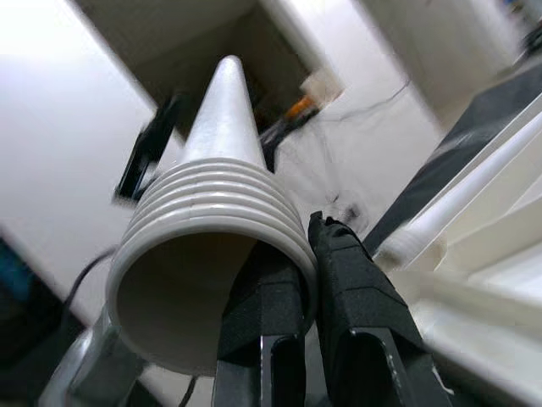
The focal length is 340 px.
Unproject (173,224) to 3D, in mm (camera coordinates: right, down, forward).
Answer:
(-19, 5, 67)

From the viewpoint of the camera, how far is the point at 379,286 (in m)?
0.07

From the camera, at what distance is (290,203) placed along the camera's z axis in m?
0.09

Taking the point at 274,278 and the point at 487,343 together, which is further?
the point at 487,343

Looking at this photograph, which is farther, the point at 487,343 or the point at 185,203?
the point at 487,343

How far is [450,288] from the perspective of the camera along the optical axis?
24.2 centimetres

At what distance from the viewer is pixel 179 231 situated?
67 mm

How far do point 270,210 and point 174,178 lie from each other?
2.7cm

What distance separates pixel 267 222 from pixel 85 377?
11.63 inches

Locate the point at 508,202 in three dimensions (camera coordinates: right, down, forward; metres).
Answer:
(0.197, 0.002, 0.284)

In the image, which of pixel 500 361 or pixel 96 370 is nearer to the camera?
pixel 500 361

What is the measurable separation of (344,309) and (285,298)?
11 mm

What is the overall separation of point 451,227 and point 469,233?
14mm

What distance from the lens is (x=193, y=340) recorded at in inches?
3.42

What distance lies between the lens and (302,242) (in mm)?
76

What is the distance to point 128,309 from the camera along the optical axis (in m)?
0.08

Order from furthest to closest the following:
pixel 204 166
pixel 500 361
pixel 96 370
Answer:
pixel 96 370 > pixel 500 361 > pixel 204 166

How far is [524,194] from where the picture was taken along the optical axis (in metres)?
0.28

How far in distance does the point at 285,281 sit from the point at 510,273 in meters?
0.24

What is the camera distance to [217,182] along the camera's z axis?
0.246ft

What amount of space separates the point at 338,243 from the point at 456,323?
19.7cm

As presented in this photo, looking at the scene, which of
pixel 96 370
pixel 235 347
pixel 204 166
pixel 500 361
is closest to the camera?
pixel 235 347

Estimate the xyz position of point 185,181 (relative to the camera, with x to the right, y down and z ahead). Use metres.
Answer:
(-0.020, -0.004, 0.080)
